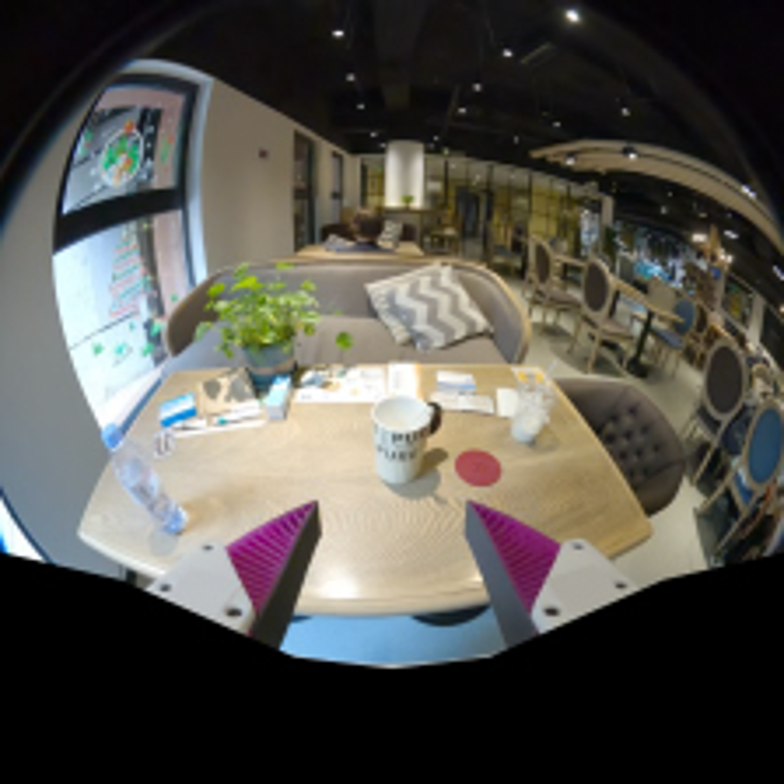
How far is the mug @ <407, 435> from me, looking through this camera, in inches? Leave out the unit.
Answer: 17.2
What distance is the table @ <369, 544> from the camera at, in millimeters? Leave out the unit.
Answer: 414
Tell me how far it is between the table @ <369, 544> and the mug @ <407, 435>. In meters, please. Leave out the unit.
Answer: 0.175
